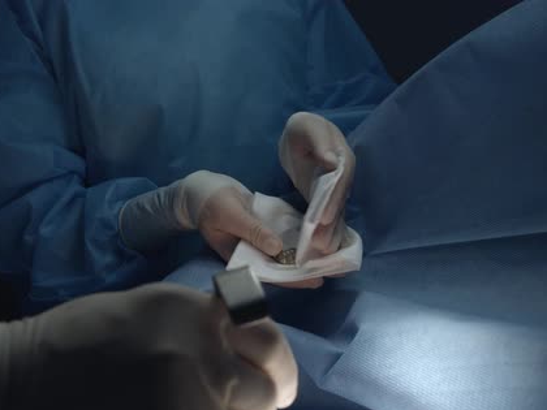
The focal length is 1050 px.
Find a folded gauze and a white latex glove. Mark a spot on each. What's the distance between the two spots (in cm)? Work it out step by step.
Folded gauze: at (298, 238), depth ≈ 110.3 cm
White latex glove: at (203, 215), depth ≈ 113.8 cm
Difference across the image ≈ 10.4 cm
Depth difference = 113.8 − 110.3 = 3.5 cm
Straight-line distance = √(difference across the image² + depth difference²) = √(10.4² + 3.5²) = 11.0 cm
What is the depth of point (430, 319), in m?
0.987
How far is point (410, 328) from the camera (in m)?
0.984
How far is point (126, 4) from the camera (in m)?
1.222
